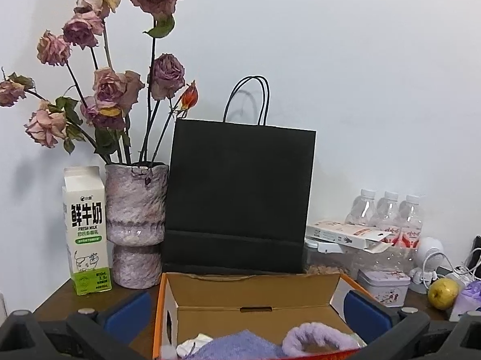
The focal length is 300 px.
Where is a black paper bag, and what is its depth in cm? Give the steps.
Position in the image: (239, 181)
Edge pixels: (167, 194), (307, 206)
Span in the image = √((307 − 167)² + (206 − 194)²) = 141 px
Physical span ≈ 24.9 cm
Depth = focal length × physical span / span in the image = 300 × 24.9 / 141 = 53.0 cm
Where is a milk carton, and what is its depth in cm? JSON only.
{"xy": [84, 196], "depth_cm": 46.4}
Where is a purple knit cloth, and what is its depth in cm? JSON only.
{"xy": [244, 345], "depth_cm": 39.1}
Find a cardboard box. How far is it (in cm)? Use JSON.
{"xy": [212, 305], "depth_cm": 50.7}
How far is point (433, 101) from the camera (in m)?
0.604
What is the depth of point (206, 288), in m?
0.497
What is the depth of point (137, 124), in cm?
59.0
